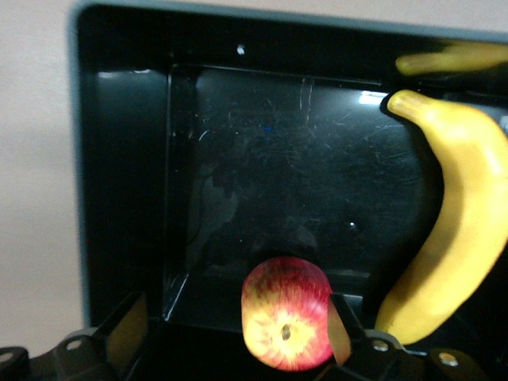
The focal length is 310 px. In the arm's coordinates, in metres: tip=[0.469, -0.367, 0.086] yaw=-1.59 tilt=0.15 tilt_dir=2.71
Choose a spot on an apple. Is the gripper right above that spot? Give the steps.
Apple: at (286, 290)
Going straight down, the gripper lands at: (250, 245)
Error right in the image ≈ 0.028 m
Error up in the image ≈ -0.007 m
Image right, in the arm's axes = (cos(yaw), sin(yaw)) = (cos(-1.59), sin(-1.59)) = (-0.019, -1.000)
Image up, in the arm's axes = (-sin(yaw), cos(yaw)) = (1.000, -0.019)
Move = error right × image right + error up × image up = 0.028 × (-0.019, -1.000) + (-0.007) × (1.000, -0.019) = (-0.008, -0.028) m
Target = tip + move = (0.469, -0.367) + (-0.008, -0.028) = (0.461, -0.395) m
Length of the move = √((-0.008)² + (-0.028)²) = 0.029 m
Lined up (within 0.02 m)? 0.029 ≥ 0.02, so no
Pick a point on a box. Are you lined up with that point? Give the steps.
Box: at (240, 142)
Going straight down, the gripper lands at: (250, 245)
Error right in the image ≈ -0.005 m
Error up in the image ≈ 0.083 m
Image right, in the arm's axes = (cos(yaw), sin(yaw)) = (cos(-1.59), sin(-1.59)) = (-0.019, -1.000)
Image up, in the arm's axes = (-sin(yaw), cos(yaw)) = (1.000, -0.019)
Move = error right × image right + error up × image up = -0.005 × (-0.019, -1.000) + 0.083 × (1.000, -0.019) = (0.083, 0.003) m
Target = tip + move = (0.469, -0.367) + (0.083, 0.003) = (0.552, -0.364) m
Length of the move = √(0.083² + 0.003²) = 0.083 m
Lined up (within 0.02 m)? 0.083 ≥ 0.02, so no
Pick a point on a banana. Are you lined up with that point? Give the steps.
Banana: at (464, 244)
Going straight down, the gripper lands at: (250, 245)
Error right in the image ≈ 0.146 m
Error up in the image ≈ 0.016 m
Image right, in the arm's axes = (cos(yaw), sin(yaw)) = (cos(-1.59), sin(-1.59)) = (-0.019, -1.000)
Image up, in the arm's axes = (-sin(yaw), cos(yaw)) = (1.000, -0.019)
Move = error right × image right + error up × image up = 0.146 × (-0.019, -1.000) + 0.016 × (1.000, -0.019) = (0.013, -0.146) m
Target = tip + move = (0.469, -0.367) + (0.013, -0.146) = (0.482, -0.513) m
Length of the move = √(0.013² + (-0.146)²) = 0.147 m
Lined up (within 0.02 m)? 0.147 ≥ 0.02, so no
